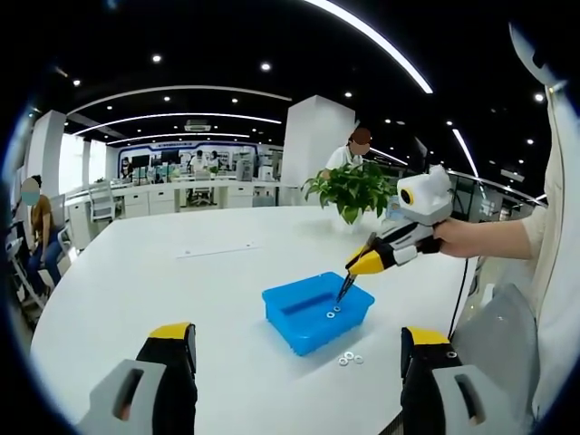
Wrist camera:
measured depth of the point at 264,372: 21 centimetres.
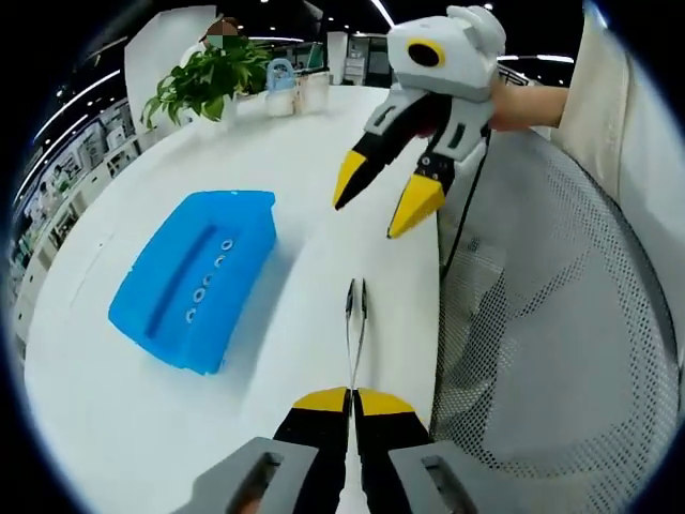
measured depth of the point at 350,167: 16 centimetres.
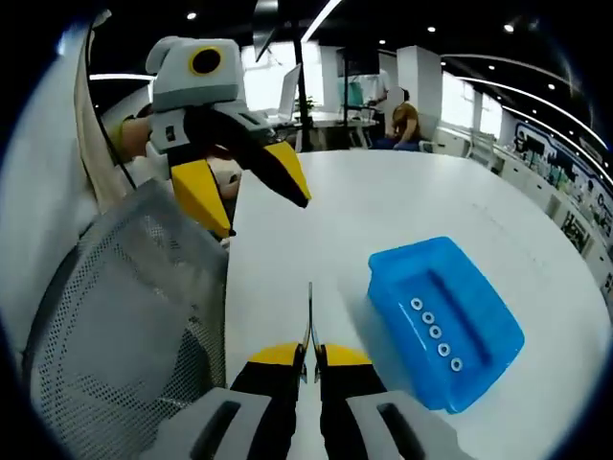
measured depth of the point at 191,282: 22 centimetres.
